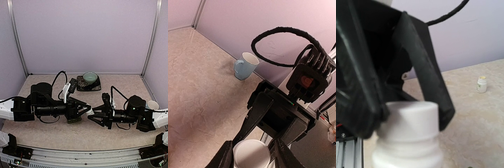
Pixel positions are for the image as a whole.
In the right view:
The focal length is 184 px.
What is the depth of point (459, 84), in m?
0.620
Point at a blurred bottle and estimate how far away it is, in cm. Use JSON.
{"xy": [409, 140], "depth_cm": 7.1}
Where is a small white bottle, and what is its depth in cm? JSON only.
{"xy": [481, 84], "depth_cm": 54.2}
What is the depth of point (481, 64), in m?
0.742
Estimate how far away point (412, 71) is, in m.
0.744
